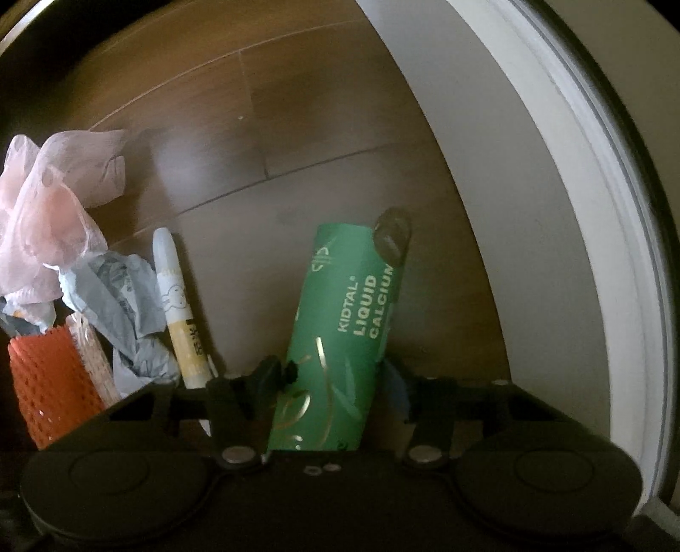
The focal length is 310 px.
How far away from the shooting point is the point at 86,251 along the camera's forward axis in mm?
167

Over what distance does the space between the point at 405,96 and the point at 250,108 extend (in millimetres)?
127

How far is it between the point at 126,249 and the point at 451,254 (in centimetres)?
24.6

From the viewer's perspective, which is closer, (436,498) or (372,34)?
(436,498)

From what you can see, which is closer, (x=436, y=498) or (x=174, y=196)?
(x=436, y=498)

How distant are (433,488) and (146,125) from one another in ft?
1.074

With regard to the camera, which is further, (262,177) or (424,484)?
(262,177)

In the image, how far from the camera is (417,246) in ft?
0.679

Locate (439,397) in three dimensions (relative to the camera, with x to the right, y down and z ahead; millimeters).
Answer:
(29, 30, 81)

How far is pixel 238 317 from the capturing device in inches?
8.05

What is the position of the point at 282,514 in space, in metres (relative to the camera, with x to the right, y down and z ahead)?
(-0.009, 0.036, 0.041)

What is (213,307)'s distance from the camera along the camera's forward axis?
0.673 feet

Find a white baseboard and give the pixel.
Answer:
(553, 221)

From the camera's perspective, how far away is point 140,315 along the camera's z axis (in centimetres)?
17.8

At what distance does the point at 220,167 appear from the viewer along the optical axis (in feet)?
0.719

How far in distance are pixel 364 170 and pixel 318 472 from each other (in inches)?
8.09

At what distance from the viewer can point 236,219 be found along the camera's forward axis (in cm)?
21.5

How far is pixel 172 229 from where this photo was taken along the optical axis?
0.214 metres
